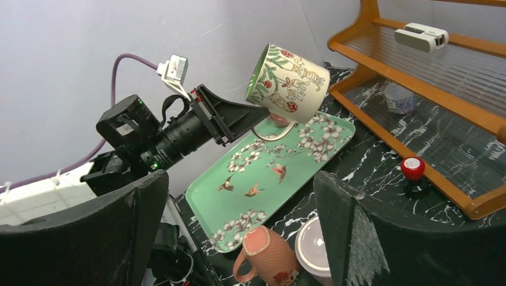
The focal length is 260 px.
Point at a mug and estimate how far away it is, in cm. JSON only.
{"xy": [289, 81], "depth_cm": 39.3}
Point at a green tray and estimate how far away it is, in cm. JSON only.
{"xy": [269, 168], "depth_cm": 69.1}
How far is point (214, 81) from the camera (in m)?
0.791
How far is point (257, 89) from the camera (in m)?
0.395
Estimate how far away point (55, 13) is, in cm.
56.2
